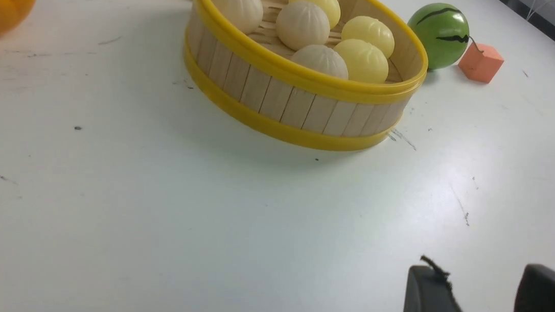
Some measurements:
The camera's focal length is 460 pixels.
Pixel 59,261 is 0.0cm above the table.
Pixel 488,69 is 2.1cm above the table.
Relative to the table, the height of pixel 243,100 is 1.9cm.
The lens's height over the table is 23.1cm.
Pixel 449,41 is 5.3cm above the table.
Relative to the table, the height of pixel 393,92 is 6.2cm.
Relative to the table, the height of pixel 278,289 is 0.0cm.
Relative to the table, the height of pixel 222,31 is 6.0cm.
